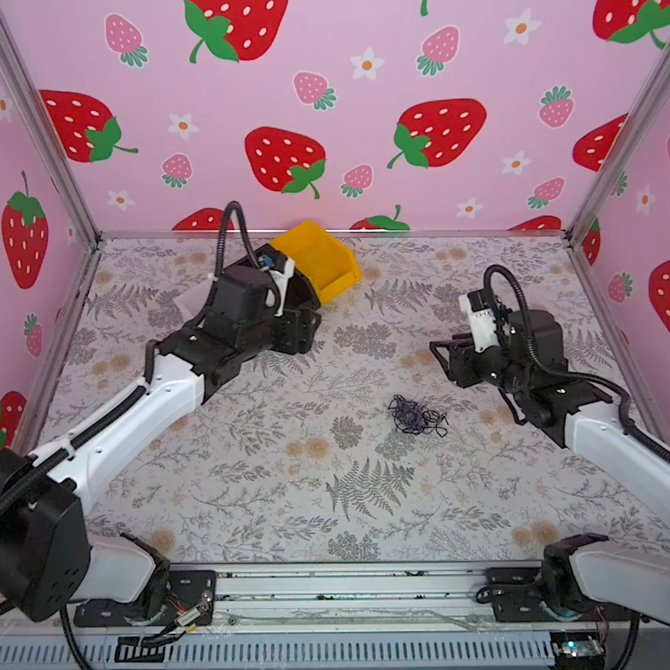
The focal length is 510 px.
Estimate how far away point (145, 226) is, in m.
1.261
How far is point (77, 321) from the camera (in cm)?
108.9
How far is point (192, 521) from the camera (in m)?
0.825
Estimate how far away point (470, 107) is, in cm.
102.6
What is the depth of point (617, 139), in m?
1.070
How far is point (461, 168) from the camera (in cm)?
112.8
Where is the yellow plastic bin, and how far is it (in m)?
(332, 265), 1.104 m
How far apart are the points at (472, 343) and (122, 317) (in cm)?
72.0
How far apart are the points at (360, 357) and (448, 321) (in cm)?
21.6
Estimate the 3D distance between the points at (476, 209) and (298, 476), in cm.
75.3
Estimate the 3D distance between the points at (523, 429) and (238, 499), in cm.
52.2
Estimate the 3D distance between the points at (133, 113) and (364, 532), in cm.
89.0
